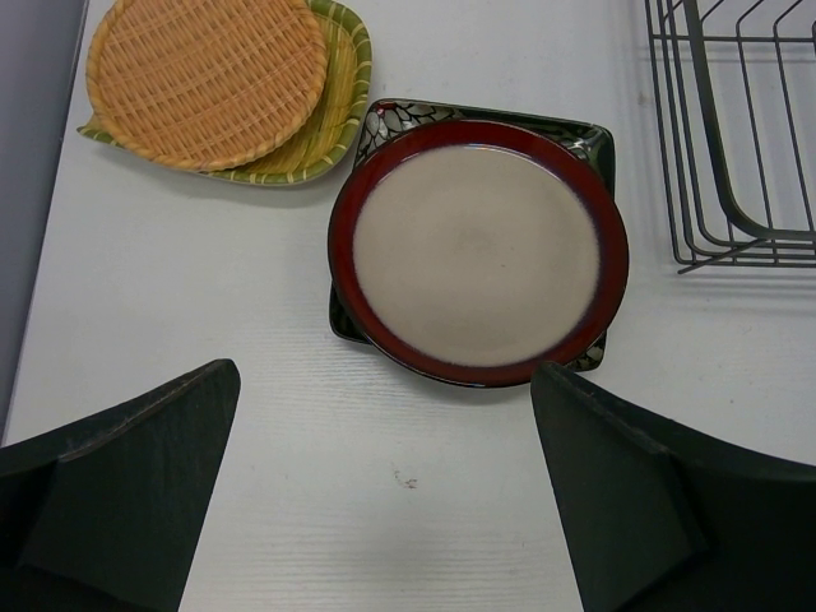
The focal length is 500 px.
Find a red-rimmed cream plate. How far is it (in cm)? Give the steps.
Position in the image: (480, 251)
Edge pixels: (329, 253), (627, 253)
Size in the image = 627 - 329 = 298 px
True size ~ 20.0 cm
Depth = focal length * true size / size in the image = 500 * 20.0 / 298 = 33.6 cm
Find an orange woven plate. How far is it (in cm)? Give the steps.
Position in the image: (202, 83)
Edge pixels: (88, 85), (323, 85)
Size in the image = 323 - 88 = 235 px
True size ~ 17.3 cm
Depth = focal length * true size / size in the image = 500 * 17.3 / 235 = 36.8 cm
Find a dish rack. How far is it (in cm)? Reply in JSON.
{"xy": [732, 60], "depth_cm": 40.9}
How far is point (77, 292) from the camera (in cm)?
37.5
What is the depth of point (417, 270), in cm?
34.4
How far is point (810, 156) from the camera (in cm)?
38.7
